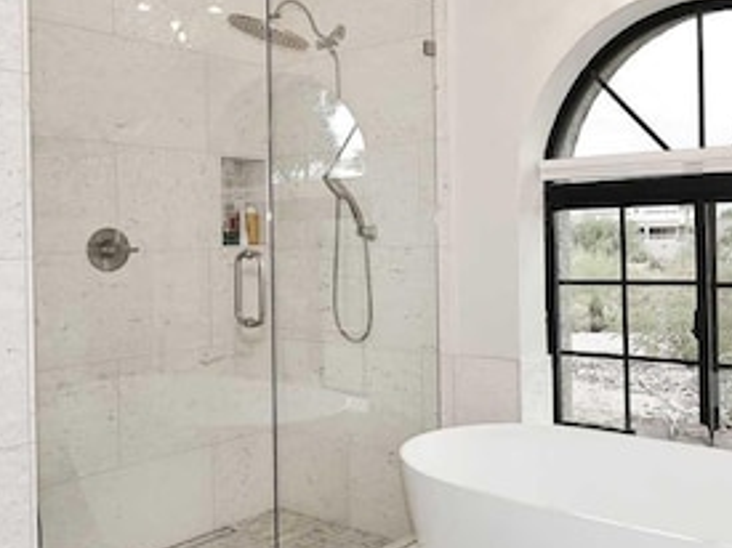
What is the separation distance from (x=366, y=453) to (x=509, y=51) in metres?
1.68

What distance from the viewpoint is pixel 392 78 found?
333 centimetres

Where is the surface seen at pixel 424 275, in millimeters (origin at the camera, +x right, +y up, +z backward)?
(253, -1, -3441)

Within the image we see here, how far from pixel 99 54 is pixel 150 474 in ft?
4.31

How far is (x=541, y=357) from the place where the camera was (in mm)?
3291

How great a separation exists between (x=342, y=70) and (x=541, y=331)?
130 cm

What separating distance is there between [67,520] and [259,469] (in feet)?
2.34

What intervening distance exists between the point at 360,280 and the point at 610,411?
1118mm

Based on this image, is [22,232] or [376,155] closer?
[22,232]

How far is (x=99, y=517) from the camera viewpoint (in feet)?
8.37

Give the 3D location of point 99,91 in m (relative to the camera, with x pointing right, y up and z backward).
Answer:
(-0.77, 0.54, -2.50)

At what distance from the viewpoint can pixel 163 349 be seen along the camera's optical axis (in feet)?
9.08

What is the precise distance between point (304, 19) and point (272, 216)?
29.1 inches

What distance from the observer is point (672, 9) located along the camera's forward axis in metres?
2.94

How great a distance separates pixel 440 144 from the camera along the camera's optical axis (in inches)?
135

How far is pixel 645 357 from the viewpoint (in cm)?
311

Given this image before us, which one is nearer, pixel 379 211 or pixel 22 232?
pixel 22 232

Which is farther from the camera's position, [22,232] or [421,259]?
[421,259]

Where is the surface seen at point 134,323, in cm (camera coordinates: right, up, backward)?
(-71, -15, -266)

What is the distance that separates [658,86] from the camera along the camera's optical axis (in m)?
3.03

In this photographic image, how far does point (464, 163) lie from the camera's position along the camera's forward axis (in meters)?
3.38
